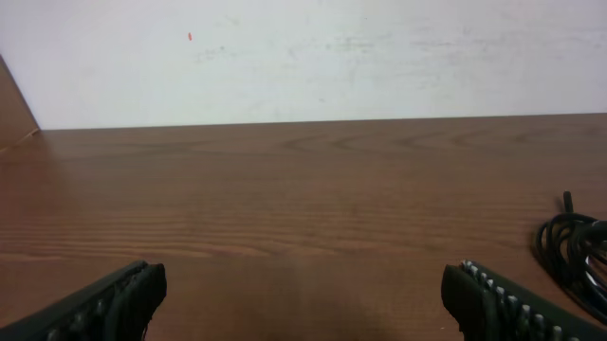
- depth check: the spot at pixel x=128, y=260 vs the spot at pixel x=418, y=93, which is farther
- I think the spot at pixel x=418, y=93.
- Is the distance from the camera to the spot at pixel x=292, y=31 greater than the distance to the spot at pixel x=528, y=253?
- yes
- From the camera, how far is the white wall near x=303, y=57?
- That's 54.7 cm.
- Say how far the white wall near x=303, y=57 is from the spot at pixel x=5, y=272.
- ~49.0 cm
- Which is nearest the camera out of the spot at pixel x=418, y=186 and the spot at pixel x=376, y=51?
- The nearer one is the spot at pixel x=418, y=186.
- The spot at pixel x=5, y=272 — depth?
- Its depth is about 31.0 cm.
